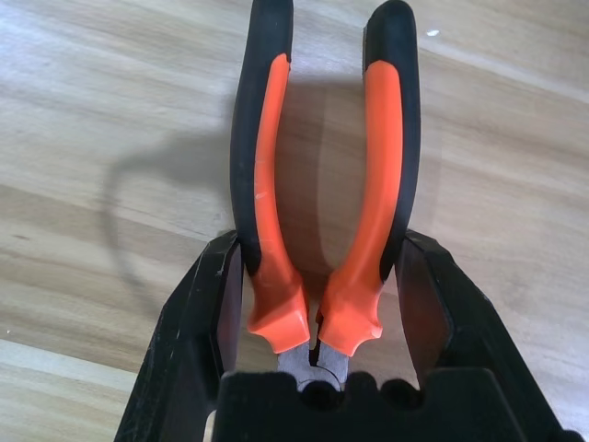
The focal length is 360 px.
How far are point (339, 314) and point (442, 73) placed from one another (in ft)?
0.261

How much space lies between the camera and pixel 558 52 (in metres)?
0.109

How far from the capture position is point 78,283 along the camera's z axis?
12.4 cm

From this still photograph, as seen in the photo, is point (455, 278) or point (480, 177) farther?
point (480, 177)

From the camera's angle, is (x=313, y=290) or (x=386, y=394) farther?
(x=313, y=290)

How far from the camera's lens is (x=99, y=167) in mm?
117

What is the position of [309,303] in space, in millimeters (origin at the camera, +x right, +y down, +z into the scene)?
(7, 30, 128)

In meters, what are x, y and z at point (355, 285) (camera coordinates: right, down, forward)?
(0.019, 0.020, 0.109)

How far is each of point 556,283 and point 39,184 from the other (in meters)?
0.175

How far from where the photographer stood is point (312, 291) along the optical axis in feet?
0.417

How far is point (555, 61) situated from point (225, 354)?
0.413 ft

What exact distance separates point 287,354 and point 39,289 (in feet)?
0.290

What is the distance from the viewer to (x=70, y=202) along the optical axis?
0.119 metres

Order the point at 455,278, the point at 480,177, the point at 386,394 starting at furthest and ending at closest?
1. the point at 480,177
2. the point at 455,278
3. the point at 386,394

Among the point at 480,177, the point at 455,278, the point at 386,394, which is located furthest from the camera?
the point at 480,177

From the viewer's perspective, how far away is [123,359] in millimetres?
128

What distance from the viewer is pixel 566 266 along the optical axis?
12.0cm

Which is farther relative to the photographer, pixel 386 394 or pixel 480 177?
pixel 480 177

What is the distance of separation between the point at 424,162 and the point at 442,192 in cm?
1.1

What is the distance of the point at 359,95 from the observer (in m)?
0.113

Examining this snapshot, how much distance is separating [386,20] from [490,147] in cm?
5.1

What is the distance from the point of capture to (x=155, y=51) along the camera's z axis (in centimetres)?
11.1

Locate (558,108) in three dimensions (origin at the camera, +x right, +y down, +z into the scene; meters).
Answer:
(0.082, -0.034, 0.112)
